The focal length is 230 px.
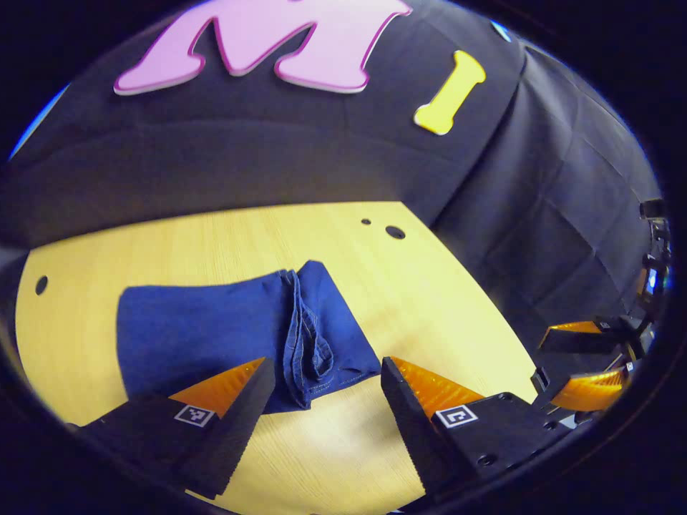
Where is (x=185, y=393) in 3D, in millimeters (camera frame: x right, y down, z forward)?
(-74, 74, 71)

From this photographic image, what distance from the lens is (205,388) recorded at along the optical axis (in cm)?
8.1

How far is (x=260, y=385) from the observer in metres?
0.109

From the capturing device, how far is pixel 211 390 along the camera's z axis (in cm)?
8.1

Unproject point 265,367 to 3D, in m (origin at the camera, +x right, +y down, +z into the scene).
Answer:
(-0.050, 0.081, 0.127)

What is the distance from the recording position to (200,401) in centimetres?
6.8

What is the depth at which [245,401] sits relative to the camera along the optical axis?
8.3 centimetres

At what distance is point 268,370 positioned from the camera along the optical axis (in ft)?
0.422

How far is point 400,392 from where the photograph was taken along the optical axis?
3.74 inches

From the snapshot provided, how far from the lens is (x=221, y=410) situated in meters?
0.065

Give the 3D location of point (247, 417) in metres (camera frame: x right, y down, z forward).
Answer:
(-0.044, 0.086, 0.075)

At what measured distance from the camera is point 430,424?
0.063m
